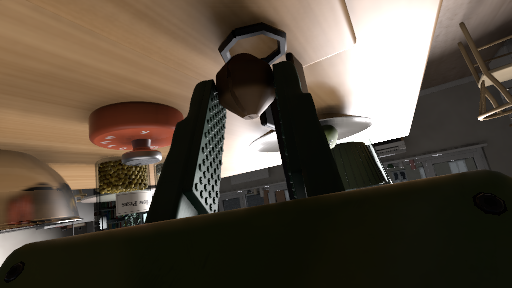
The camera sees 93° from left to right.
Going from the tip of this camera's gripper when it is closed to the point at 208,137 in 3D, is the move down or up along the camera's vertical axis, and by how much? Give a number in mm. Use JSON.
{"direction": "down", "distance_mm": 36}

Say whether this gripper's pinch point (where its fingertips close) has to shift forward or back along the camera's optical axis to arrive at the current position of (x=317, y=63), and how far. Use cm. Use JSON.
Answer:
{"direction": "forward", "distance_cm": 8.3}

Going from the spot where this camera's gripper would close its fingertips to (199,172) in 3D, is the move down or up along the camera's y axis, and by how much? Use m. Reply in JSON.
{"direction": "down", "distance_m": 0.048}

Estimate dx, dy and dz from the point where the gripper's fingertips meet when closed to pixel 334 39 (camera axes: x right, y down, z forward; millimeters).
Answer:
(56, -30, 18)

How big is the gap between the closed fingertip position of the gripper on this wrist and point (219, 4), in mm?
39

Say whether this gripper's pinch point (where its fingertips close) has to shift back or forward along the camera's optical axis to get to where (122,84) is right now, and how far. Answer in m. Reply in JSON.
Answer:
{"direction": "forward", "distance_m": 0.063}

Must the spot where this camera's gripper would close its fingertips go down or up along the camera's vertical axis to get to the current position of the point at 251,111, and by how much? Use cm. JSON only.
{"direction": "down", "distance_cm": 2.3}

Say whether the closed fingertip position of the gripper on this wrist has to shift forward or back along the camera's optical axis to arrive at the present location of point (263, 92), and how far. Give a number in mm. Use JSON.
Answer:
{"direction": "back", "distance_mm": 25}

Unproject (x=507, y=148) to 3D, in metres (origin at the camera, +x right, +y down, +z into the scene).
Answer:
(2.900, 0.052, 2.827)

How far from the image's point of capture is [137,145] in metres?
0.262

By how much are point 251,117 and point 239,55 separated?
0.031 metres

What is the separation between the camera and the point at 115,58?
0.170 metres

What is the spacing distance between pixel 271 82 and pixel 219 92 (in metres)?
0.026

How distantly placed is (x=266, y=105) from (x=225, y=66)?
27 millimetres

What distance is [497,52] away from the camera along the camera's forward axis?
2.473 metres

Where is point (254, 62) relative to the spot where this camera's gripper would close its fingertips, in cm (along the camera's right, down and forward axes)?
(0.4, 0.0, -2.6)

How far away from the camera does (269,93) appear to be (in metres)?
0.119

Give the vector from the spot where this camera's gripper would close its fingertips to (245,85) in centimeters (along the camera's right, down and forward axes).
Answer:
(0.0, 1.2, -2.9)

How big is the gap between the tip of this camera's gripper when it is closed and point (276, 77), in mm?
34

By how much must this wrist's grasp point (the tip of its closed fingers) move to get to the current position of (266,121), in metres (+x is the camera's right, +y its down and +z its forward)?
(0.012, 0.023, 0.027)
